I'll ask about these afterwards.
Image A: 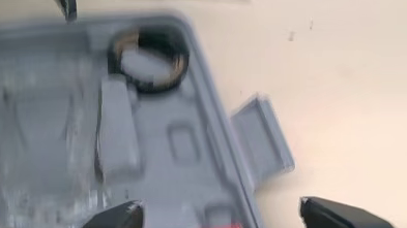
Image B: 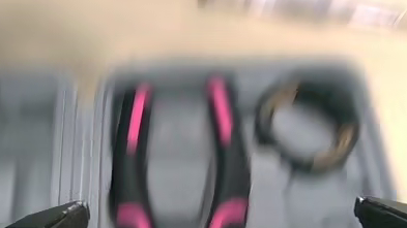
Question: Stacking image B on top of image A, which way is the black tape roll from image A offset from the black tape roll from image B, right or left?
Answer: left

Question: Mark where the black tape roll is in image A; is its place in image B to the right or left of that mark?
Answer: right

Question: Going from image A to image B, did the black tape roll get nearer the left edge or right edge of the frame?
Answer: right edge

